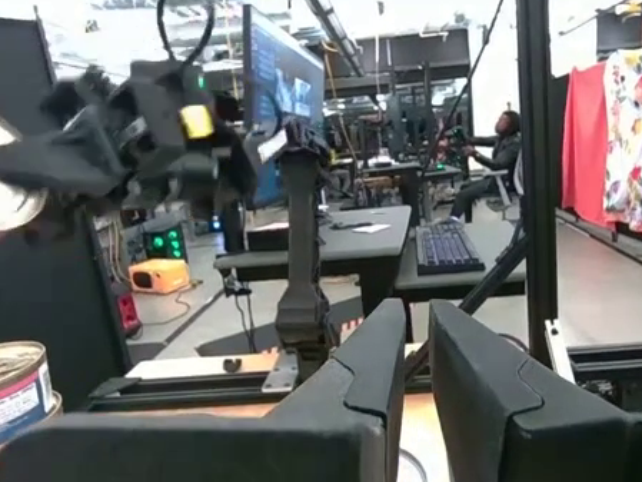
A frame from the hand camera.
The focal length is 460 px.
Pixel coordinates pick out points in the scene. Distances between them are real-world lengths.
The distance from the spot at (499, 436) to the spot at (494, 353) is 14 millimetres.
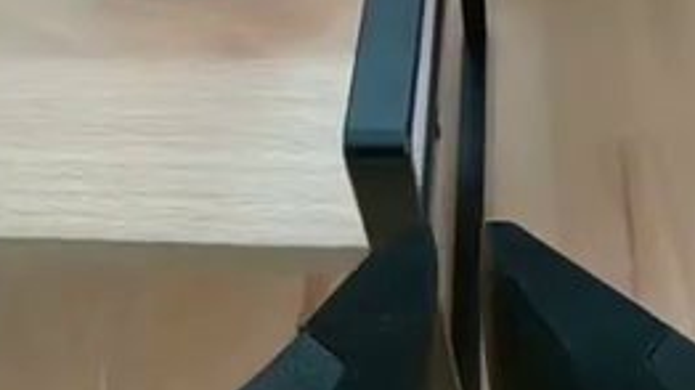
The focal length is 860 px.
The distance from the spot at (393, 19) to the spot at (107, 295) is 233 millimetres.
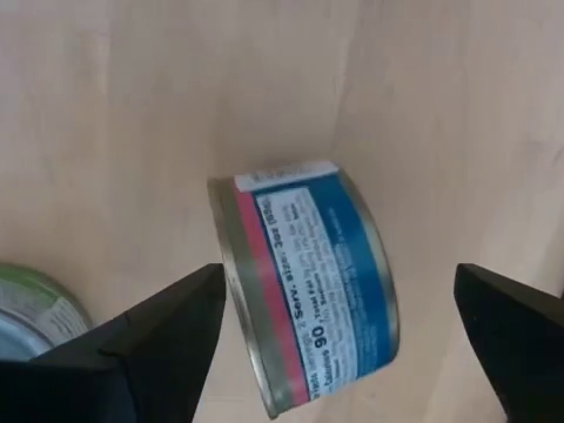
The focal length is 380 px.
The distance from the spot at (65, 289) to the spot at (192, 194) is 71 millimetres.
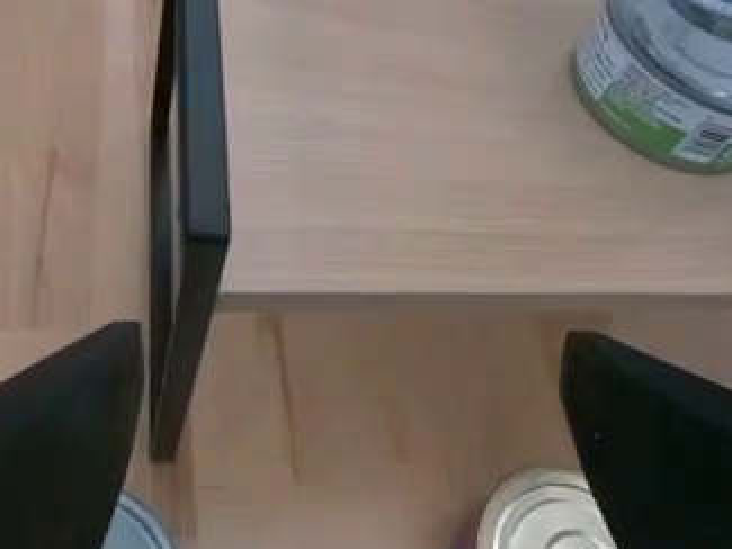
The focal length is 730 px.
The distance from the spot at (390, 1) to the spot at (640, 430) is 241 millimetres.
